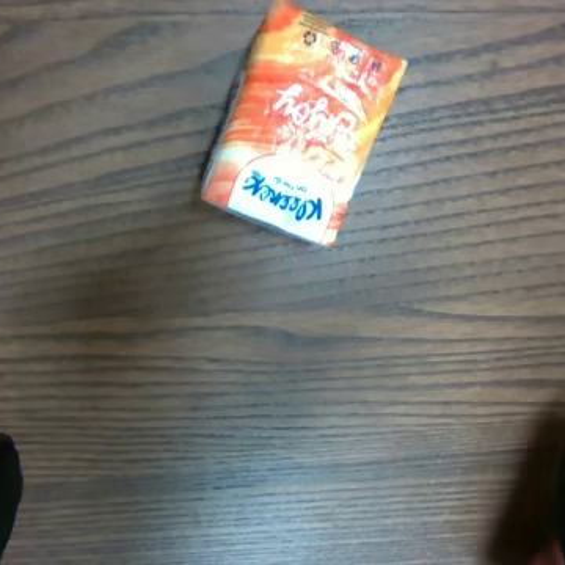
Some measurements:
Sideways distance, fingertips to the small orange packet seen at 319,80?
right by 15 millimeters
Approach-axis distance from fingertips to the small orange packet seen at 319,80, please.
121 millimeters
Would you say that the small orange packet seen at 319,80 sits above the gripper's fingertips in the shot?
yes
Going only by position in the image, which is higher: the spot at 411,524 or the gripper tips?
the gripper tips
